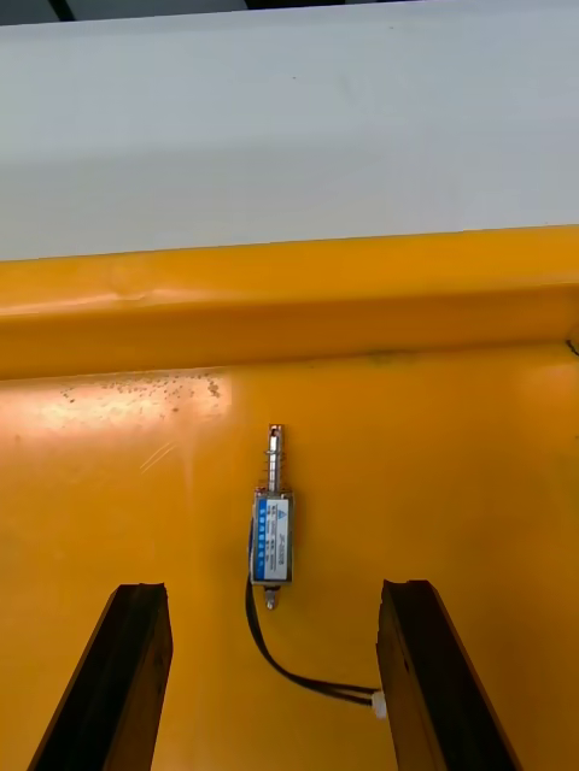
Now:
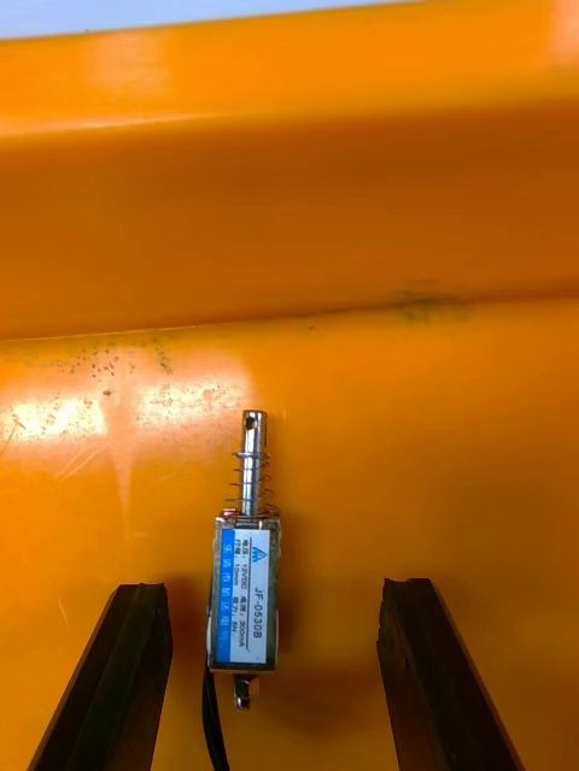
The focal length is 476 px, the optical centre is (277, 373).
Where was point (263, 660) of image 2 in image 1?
[284, 577]
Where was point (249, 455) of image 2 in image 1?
[273, 453]
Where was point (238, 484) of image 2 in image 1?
[267, 471]
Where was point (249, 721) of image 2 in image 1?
[274, 613]
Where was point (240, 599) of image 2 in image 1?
[270, 541]
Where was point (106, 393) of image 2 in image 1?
[175, 410]
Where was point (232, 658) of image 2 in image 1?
[265, 576]
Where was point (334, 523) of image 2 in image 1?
[326, 495]
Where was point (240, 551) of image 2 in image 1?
[270, 512]
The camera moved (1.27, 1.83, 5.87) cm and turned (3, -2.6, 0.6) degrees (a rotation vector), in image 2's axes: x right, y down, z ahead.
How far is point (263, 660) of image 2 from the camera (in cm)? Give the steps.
Match in image 1: (284, 577)
Lens distortion: small
With the camera's turn undone = (284, 577) rotated by (-3, 2.6, -0.6) degrees = (308, 607)
Shift in y = 607 − 660 = -53 px
Pixels from centre = 607 − 373 = 234 px
Depth = (focal length × move down − pixels from centre × move ahead) ÷ shift = (476 × 1.83 − 234 × 5.87) ÷ (-53) = (871.08 − 1373.58) ÷ (-53) = -502.5 ÷ (-53) = 9.5 cm
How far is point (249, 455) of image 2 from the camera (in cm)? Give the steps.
Match in image 1: (273, 453)
Lens distortion: small
With the camera's turn undone = (273, 453) rotated by (-3, 2.6, -0.6) degrees = (296, 479)
Shift in x = 296 − 249 = 47 px
Pixels from centre = 296 − 277 = 19 px
Depth = (focal length × move right − pixels from centre × move ahead) ÷ shift = (476 × 1.27 − 19 × 5.87) ÷ 47 = (604.52 − 111.53) ÷ 47 = 492.99 ÷ 47 = 10.5 cm
